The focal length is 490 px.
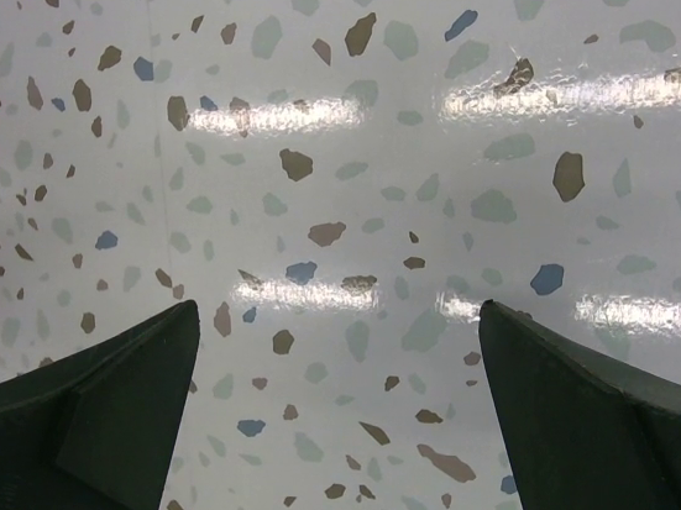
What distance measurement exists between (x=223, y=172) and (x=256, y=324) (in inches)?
3.38

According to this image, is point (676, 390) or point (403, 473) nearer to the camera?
point (676, 390)

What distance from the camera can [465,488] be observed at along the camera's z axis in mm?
245

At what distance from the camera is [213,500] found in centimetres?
30.8

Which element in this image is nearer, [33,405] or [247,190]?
[33,405]

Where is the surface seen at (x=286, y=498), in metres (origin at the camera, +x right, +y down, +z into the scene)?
(-0.032, 0.145, 0.287)

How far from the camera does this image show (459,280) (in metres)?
0.23

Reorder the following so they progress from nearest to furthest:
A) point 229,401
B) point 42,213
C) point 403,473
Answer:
point 403,473, point 229,401, point 42,213

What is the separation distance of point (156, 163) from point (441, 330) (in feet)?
0.60

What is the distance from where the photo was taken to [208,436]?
30.0 cm

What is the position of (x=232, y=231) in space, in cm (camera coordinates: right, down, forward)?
(-5.9, -1.3, 26.8)

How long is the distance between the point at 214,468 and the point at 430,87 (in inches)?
10.07

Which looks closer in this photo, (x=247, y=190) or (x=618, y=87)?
(x=618, y=87)

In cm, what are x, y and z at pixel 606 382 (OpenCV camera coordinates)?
(4.6, 2.2, 8.3)

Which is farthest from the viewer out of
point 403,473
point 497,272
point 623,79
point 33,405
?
point 403,473

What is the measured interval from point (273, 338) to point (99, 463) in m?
0.18

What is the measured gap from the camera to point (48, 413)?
7.4cm

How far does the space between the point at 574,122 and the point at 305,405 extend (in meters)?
0.19

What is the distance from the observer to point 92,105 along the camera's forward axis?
0.29m

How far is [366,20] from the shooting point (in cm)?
22.3

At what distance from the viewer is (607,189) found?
20.0 centimetres

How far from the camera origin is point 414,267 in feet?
0.77

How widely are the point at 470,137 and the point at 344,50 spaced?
7.3cm
